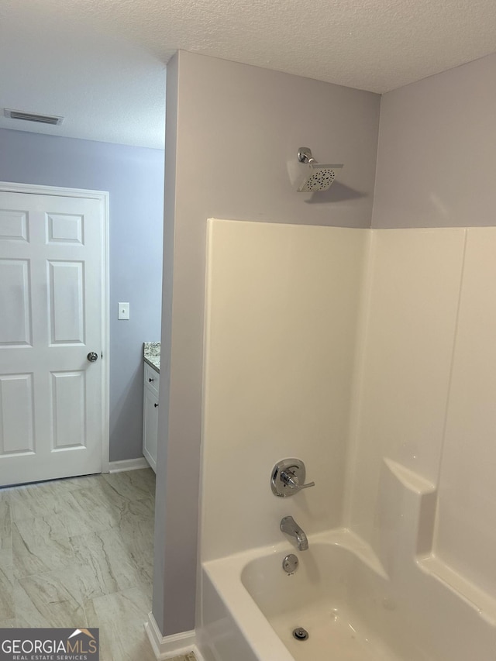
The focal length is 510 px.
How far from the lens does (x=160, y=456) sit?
6.88 feet

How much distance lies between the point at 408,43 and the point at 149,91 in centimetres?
113

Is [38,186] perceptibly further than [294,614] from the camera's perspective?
Yes

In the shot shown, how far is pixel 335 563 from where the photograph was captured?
2258 mm

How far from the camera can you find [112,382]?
3617 mm

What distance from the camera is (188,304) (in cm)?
193

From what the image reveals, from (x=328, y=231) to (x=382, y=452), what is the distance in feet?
3.22

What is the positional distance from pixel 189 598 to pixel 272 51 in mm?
2145

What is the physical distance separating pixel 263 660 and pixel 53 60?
7.26 ft

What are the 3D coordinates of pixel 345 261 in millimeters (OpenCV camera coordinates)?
(421, -299, 2189)

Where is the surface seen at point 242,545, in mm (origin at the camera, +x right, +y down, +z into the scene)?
(-25, 915, 2146)

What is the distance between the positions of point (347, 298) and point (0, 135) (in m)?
2.33

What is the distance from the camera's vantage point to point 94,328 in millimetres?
3494

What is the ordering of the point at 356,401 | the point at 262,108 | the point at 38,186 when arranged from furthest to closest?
1. the point at 38,186
2. the point at 356,401
3. the point at 262,108

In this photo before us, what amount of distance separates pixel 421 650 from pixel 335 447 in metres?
0.82

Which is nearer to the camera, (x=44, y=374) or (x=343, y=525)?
(x=343, y=525)

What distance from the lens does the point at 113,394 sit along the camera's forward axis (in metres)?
3.63

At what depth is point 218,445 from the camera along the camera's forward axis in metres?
2.03

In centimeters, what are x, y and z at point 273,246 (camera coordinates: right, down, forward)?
(10, -34, 201)

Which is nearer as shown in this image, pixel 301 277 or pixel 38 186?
pixel 301 277

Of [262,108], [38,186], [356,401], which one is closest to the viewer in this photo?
[262,108]

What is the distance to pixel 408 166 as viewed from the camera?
80.5 inches

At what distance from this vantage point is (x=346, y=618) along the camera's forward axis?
7.21 ft
